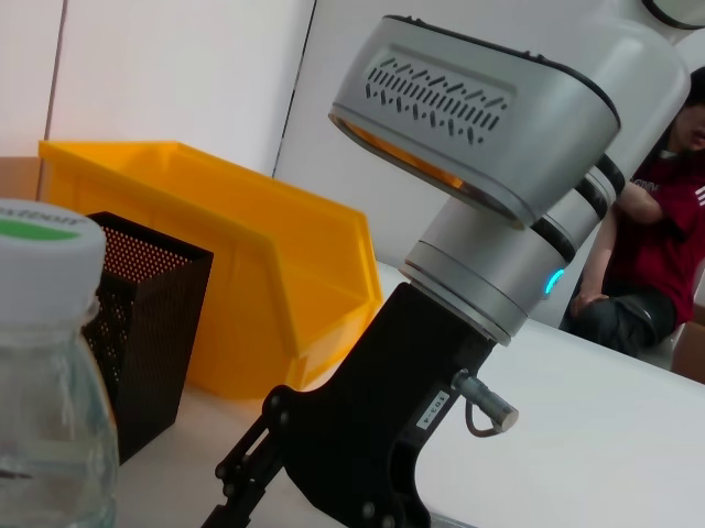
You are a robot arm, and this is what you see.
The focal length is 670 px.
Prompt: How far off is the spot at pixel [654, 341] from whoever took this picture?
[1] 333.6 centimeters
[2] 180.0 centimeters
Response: 2

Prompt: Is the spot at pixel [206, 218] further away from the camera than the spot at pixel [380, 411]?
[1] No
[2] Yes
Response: 2

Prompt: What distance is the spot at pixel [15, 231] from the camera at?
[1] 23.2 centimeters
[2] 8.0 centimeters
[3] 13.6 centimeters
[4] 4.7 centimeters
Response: 3

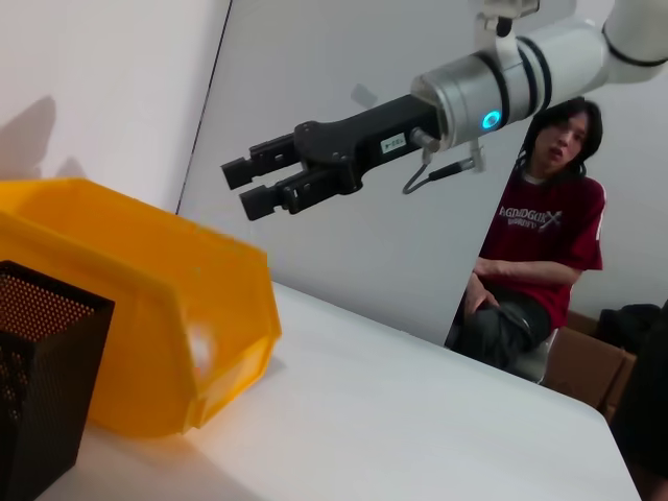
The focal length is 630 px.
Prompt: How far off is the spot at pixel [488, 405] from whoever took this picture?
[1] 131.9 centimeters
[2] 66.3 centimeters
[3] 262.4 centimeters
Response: 2

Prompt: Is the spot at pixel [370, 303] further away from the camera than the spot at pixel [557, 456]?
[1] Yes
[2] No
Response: 1

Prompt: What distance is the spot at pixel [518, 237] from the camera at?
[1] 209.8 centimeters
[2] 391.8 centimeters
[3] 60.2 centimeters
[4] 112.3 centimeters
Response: 1

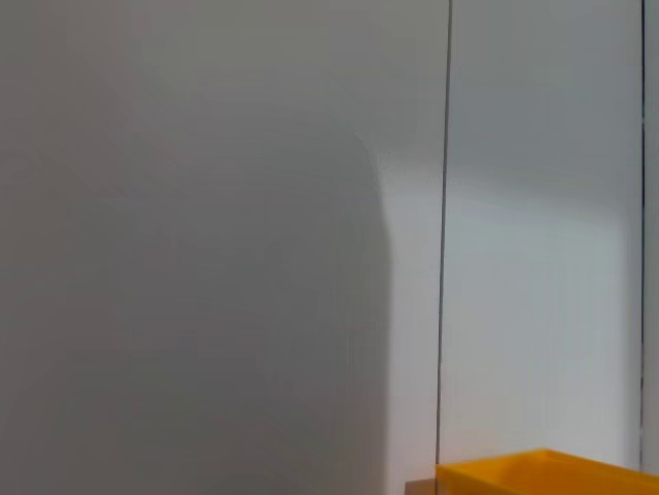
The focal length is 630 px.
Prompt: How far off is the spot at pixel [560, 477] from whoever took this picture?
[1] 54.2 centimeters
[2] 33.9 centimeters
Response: 1

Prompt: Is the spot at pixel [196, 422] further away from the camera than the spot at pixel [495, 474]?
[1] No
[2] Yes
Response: 1

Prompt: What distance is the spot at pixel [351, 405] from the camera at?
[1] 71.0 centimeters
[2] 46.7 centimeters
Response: 2

